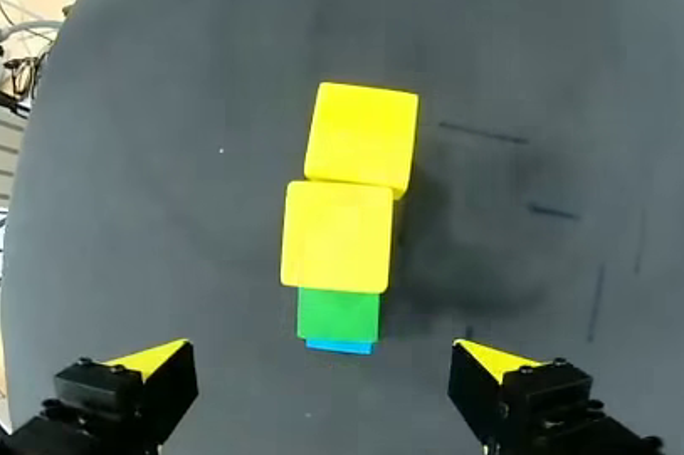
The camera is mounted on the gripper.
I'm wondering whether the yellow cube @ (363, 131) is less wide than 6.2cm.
yes

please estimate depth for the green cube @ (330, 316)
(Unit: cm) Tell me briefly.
Measured from the camera, the green cube @ (330, 316) is 12.7cm away.

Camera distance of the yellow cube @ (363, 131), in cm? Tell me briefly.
The depth of the yellow cube @ (363, 131) is 10.1cm.

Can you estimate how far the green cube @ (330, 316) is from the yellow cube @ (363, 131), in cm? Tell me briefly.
The estimated distance from the green cube @ (330, 316) to the yellow cube @ (363, 131) is 6.7cm.

